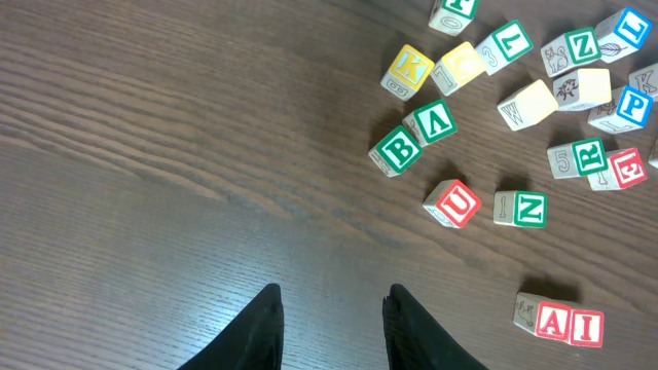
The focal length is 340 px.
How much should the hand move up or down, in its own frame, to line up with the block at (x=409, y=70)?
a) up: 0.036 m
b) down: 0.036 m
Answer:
a) up: 0.036 m
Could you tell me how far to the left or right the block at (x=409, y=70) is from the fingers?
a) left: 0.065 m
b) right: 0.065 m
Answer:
b) right: 0.065 m
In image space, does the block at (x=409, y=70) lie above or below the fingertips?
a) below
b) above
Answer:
b) above
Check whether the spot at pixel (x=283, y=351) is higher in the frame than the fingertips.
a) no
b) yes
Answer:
a) no
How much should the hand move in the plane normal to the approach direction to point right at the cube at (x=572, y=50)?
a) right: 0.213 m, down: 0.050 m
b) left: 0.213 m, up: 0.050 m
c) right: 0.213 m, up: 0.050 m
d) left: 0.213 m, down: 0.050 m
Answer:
c) right: 0.213 m, up: 0.050 m
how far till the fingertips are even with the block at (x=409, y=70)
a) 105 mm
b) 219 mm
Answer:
b) 219 mm
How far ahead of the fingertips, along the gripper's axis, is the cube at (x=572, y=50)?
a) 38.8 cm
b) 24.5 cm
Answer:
b) 24.5 cm
